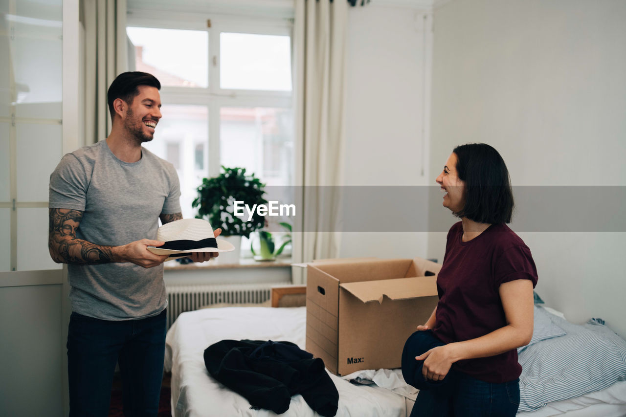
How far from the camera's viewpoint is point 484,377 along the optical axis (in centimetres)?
114

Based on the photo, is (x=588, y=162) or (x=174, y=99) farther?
(x=174, y=99)

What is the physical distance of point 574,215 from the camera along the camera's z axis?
7.14ft

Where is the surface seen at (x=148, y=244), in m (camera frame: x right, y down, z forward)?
(-0.51, 0.11, 1.31)

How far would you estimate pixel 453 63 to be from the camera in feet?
10.4

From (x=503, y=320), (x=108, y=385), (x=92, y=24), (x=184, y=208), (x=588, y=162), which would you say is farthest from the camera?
(x=184, y=208)

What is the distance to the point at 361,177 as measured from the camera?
3414mm

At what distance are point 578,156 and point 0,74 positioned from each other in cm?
262

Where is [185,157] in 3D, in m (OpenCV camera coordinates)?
(-1.02, -0.41, 3.38)

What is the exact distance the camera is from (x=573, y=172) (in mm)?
2172

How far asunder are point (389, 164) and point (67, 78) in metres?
2.39

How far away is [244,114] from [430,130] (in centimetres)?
153

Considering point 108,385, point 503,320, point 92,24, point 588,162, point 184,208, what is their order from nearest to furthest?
point 503,320, point 108,385, point 588,162, point 92,24, point 184,208

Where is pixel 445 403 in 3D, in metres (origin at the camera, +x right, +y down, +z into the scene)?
(0.38, 0.56, 1.21)

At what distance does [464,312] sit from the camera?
1.18 meters

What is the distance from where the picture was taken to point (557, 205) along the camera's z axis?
7.45 ft

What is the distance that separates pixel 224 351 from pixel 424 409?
0.89 meters

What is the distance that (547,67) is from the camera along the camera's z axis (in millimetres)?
2320

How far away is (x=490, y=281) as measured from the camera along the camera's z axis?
112cm

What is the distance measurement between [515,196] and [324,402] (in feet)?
5.75

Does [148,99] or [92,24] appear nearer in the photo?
[148,99]

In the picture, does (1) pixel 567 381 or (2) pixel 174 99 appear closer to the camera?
(1) pixel 567 381

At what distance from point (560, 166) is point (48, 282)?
2.47m
